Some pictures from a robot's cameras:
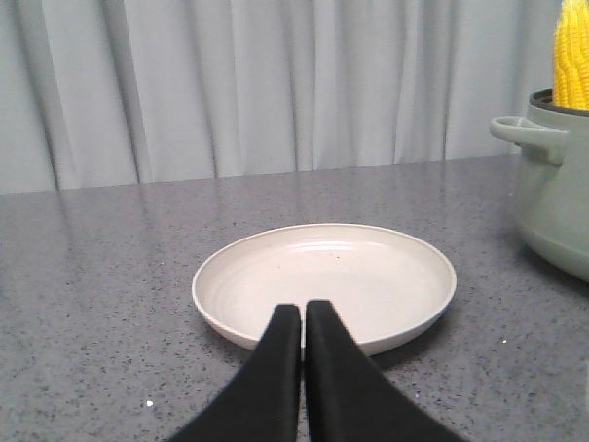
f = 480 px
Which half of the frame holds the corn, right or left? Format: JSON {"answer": "right"}
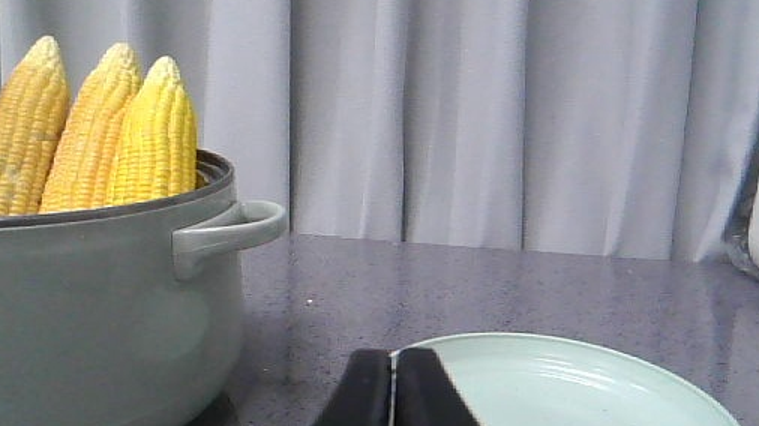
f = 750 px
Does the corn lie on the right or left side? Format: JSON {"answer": "left"}
